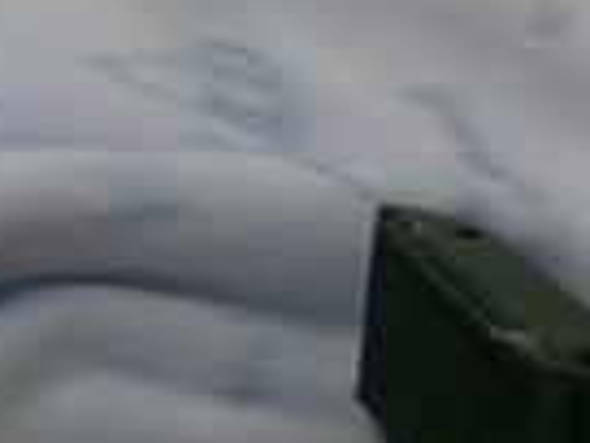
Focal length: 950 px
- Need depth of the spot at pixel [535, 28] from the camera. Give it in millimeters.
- 153 mm
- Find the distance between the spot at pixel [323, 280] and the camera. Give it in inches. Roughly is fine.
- 5 in
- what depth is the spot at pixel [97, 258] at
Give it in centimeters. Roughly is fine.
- 11 cm
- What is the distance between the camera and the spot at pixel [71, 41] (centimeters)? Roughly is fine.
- 14 cm
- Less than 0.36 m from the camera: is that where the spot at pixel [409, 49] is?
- Yes
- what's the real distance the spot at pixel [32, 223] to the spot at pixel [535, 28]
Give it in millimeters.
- 83 mm
